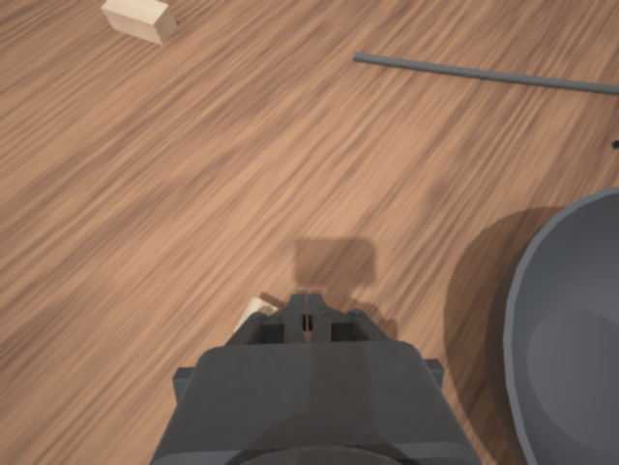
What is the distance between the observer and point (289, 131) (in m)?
0.208

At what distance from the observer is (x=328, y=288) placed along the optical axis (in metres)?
0.172

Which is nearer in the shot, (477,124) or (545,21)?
(477,124)

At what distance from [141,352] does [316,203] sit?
0.434 feet

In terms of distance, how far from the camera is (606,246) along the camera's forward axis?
0.158 m

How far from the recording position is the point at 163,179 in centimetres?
19.3

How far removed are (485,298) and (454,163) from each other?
0.306 ft

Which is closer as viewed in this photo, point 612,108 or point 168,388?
point 168,388

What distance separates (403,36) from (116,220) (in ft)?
0.856

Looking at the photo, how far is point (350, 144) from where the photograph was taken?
0.673 ft

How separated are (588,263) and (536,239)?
7.9 cm

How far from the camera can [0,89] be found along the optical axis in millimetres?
213

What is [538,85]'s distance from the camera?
0.743 ft

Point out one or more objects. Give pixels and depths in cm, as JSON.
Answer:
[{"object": "block", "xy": [141, 18], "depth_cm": 21.7}]

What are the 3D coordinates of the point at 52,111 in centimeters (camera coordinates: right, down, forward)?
(-18.5, -8.7, 20.8)

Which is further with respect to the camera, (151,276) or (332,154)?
(332,154)

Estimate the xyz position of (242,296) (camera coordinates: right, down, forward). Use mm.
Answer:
(-39, 38, 169)

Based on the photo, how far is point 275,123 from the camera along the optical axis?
209 mm
